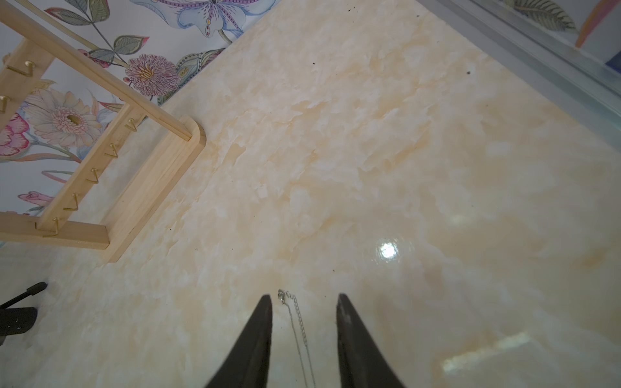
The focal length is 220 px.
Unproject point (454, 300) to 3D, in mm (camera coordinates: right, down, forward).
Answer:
(114, 80, 163)

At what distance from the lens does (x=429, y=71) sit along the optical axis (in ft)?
0.741

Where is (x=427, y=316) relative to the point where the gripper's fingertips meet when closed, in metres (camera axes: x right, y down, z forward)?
(0.095, 0.042, 0.071)

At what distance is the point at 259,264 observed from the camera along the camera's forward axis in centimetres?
23.8

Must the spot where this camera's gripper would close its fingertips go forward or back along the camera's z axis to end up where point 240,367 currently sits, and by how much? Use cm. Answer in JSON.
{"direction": "back", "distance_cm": 3.5}

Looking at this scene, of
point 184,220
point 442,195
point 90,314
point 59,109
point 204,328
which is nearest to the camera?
point 442,195

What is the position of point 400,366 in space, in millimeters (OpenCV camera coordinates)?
(74, 127, 164)

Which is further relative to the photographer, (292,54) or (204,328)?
(292,54)

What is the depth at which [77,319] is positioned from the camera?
33.8cm

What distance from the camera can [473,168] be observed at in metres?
0.183

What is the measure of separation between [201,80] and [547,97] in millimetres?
460

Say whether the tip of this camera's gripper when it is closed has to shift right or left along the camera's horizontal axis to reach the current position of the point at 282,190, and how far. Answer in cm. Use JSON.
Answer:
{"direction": "left", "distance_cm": 2.5}

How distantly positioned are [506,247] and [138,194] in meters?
0.458

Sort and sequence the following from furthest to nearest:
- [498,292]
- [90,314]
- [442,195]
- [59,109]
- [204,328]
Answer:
[59,109], [90,314], [204,328], [442,195], [498,292]

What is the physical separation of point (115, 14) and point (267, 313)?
1.557 ft

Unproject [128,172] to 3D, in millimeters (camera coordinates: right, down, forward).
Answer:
(-326, -23, 404)

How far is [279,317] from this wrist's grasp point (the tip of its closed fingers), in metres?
0.138

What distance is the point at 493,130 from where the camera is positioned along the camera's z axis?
0.186 m

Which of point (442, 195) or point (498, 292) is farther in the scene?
point (442, 195)

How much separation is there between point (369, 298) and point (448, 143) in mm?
148

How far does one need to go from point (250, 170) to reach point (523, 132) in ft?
0.893

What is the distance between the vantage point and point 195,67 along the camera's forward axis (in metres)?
0.432

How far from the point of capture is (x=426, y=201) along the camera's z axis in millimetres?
190

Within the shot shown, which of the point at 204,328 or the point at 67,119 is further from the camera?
the point at 67,119

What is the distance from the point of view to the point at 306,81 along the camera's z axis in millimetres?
293

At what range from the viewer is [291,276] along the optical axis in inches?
8.66

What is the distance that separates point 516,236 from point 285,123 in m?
0.246
